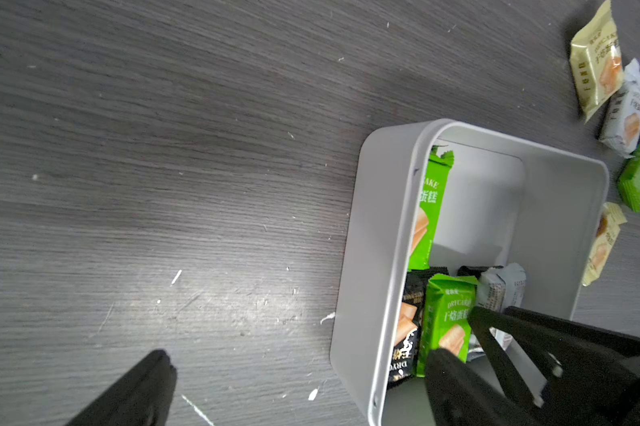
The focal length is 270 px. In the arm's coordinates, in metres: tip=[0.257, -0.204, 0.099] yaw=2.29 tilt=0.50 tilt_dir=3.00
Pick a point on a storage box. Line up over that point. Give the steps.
Storage box: pixel (524, 192)
Where the gripper would land: (239, 279)
Gap right in the picture ≈ 0.265 m
Gap up in the picture ≈ 0.047 m
Picture right, in the arm's axes = (cos(yaw), sin(yaw)) = (cos(2.29), sin(2.29)) = (-0.659, 0.752)
Picture up, in the arm's axes = (-sin(yaw), cos(yaw)) = (-0.752, -0.659)
Move = gap right * picture right + gap up * picture up = 0.265 * (-0.659, 0.752) + 0.047 * (-0.752, -0.659) = (-0.210, 0.168) m
Goal = tip + move = (0.257, -0.204) + (-0.210, 0.168) = (0.047, -0.036) m
Length of the move = sqrt((-0.210)^2 + 0.168^2) = 0.269 m
Lined up before moving (within 0.02 m)? 0.269 >= 0.02, so no
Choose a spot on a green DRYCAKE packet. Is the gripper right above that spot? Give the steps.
Green DRYCAKE packet: pixel (438, 165)
Where the gripper would land: (239, 279)
Gap right in the picture ≈ 0.122 m
Gap up in the picture ≈ 0.068 m
Picture right, in the arm's axes = (cos(yaw), sin(yaw)) = (cos(2.29), sin(2.29)) = (-0.659, 0.752)
Picture up, in the arm's axes = (-sin(yaw), cos(yaw)) = (-0.752, -0.659)
Move = gap right * picture right + gap up * picture up = 0.122 * (-0.659, 0.752) + 0.068 * (-0.752, -0.659) = (-0.132, 0.047) m
Goal = tip + move = (0.257, -0.204) + (-0.132, 0.047) = (0.125, -0.157) m
Length of the move = sqrt((-0.132)^2 + 0.047^2) = 0.140 m
Lined up (within 0.02 m)? 0.140 >= 0.02, so no
